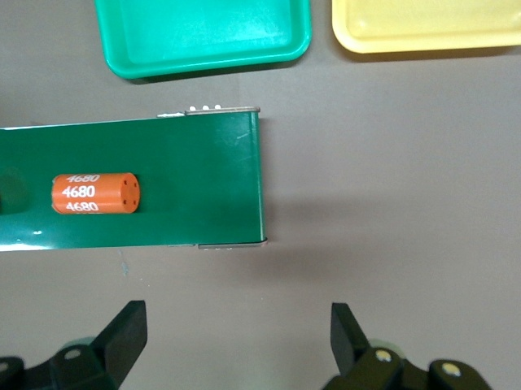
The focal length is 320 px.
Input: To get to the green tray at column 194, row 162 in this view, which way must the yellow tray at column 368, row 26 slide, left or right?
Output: left
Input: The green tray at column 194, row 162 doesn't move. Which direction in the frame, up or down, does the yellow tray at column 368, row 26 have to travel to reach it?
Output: down
